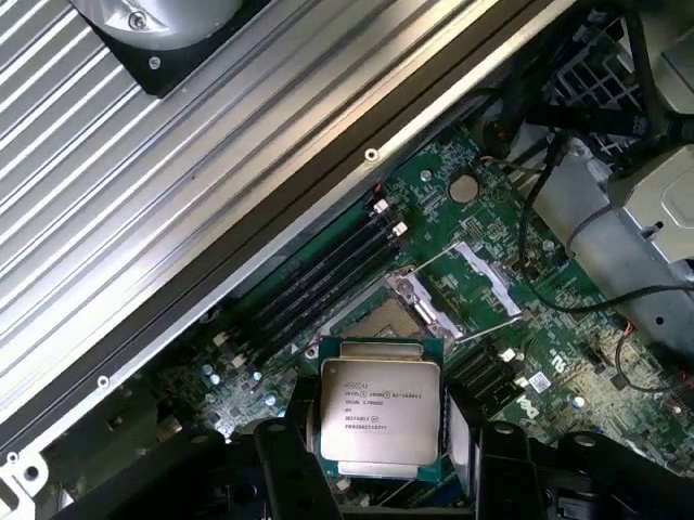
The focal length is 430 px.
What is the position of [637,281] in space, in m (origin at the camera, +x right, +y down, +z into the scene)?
(0.217, 0.012, 0.316)

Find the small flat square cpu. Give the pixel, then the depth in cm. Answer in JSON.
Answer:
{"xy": [380, 416], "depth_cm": 13.8}

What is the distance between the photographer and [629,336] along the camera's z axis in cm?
30.4

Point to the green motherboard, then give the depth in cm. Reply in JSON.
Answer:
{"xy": [521, 359], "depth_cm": 30.0}

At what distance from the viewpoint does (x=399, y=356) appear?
144 millimetres

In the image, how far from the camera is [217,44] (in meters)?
0.329

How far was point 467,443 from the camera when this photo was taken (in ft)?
0.365

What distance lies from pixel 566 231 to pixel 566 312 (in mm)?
65

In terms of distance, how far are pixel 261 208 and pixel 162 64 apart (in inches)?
9.40

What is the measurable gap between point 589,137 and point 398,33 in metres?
0.160

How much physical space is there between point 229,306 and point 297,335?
0.055 metres

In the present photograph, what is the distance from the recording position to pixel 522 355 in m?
0.302

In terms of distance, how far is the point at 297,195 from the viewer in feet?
0.525

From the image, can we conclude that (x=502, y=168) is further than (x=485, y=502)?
Yes

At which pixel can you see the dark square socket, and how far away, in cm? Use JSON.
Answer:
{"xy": [382, 321], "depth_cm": 30.8}

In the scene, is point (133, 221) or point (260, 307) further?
point (133, 221)

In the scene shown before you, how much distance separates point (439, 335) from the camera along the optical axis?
0.306 m

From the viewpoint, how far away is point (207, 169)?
0.338m

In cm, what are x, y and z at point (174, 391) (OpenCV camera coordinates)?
(-13.1, 9.7, 32.3)
